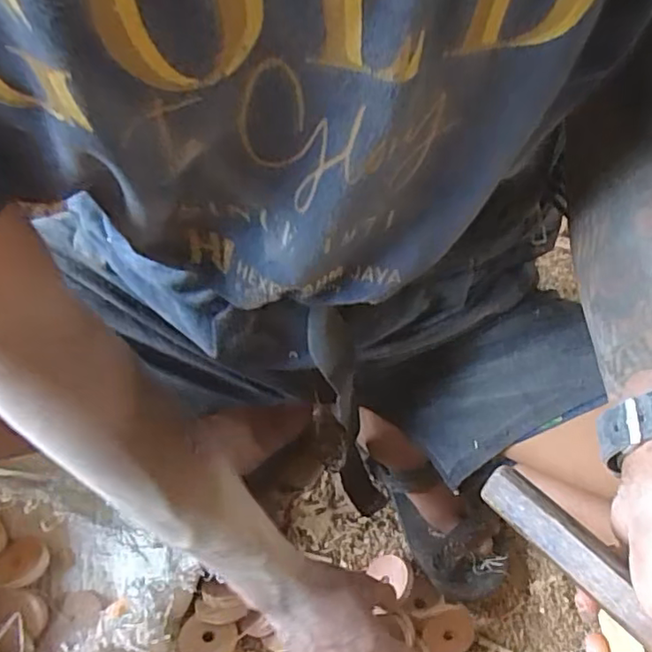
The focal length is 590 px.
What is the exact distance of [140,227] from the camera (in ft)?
1.009

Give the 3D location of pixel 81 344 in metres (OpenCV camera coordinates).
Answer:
(-0.122, 0.016, 0.344)

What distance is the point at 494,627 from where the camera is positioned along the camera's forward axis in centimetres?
52.0

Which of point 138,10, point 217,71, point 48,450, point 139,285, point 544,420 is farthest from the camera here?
point 139,285

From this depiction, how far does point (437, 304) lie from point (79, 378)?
0.215 metres

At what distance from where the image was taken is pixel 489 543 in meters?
0.550

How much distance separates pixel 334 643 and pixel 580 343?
29.3 cm

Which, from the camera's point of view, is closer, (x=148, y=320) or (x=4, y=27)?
(x=4, y=27)

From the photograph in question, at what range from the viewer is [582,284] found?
0.313 m

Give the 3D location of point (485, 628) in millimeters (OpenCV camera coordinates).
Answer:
(157, 299, 521)

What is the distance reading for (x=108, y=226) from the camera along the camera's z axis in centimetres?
46.1

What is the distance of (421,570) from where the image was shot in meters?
0.547

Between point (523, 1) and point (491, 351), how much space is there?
0.829ft

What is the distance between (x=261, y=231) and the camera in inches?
12.43

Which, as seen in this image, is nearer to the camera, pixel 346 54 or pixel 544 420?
pixel 346 54

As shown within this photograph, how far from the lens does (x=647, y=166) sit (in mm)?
297

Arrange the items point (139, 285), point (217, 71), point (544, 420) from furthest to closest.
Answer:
point (139, 285), point (544, 420), point (217, 71)

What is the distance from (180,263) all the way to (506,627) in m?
0.445

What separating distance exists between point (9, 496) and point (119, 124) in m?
0.405

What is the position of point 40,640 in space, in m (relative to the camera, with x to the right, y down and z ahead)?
(-0.272, 0.310, 0.582)

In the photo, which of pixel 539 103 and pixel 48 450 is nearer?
pixel 539 103

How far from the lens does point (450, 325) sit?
0.409 metres

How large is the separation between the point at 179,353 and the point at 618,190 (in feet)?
1.060
